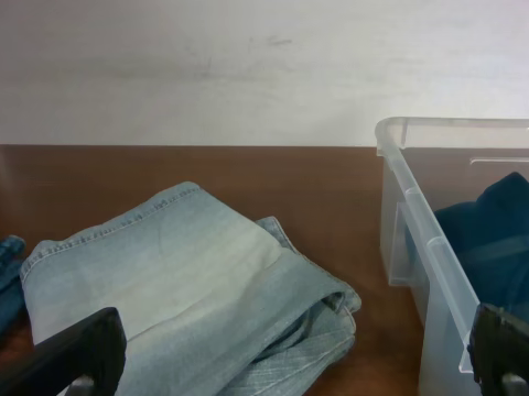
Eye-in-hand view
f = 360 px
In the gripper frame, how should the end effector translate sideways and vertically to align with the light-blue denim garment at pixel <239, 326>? Left: 4.2 cm / down: 11.4 cm.
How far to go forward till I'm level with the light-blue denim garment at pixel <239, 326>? 11.1 cm.
